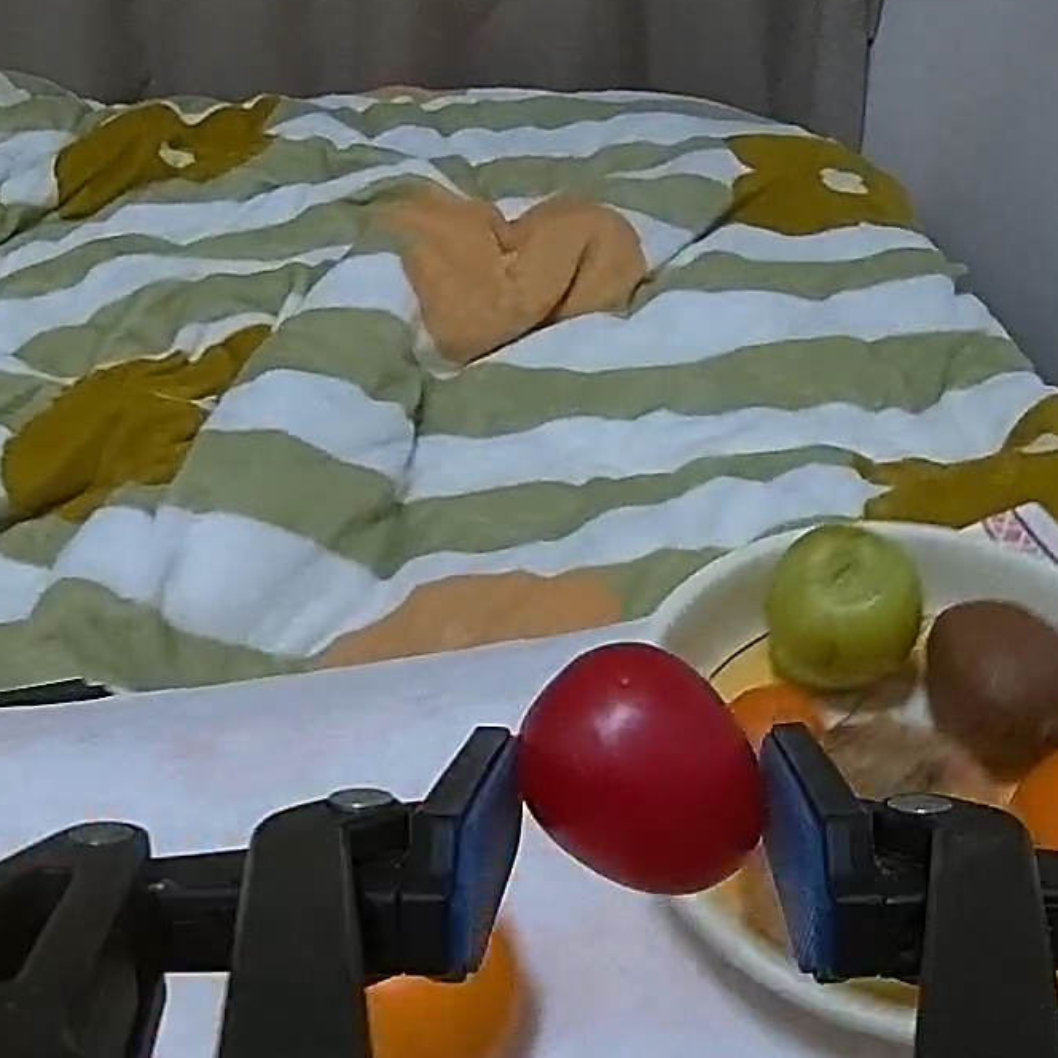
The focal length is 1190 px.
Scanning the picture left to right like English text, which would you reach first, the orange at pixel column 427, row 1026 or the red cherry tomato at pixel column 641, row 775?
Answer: The orange
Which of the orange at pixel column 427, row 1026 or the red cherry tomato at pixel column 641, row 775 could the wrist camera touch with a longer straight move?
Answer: The orange
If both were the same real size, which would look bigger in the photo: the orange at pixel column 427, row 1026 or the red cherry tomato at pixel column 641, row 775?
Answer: The red cherry tomato
